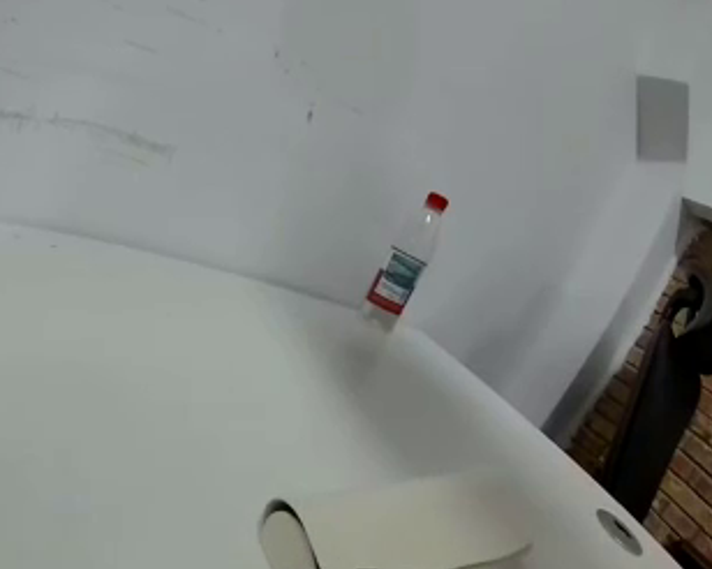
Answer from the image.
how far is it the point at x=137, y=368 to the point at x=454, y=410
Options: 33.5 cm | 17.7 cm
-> 33.5 cm
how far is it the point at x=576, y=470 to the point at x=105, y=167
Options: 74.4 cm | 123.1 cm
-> 74.4 cm
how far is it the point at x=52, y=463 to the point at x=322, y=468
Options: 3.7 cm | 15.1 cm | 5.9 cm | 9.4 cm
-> 15.1 cm
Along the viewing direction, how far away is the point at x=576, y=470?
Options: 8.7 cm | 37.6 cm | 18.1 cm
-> 37.6 cm
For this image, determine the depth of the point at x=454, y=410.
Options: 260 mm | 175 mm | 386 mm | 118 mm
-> 386 mm
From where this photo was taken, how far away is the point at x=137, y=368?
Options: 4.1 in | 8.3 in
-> 8.3 in
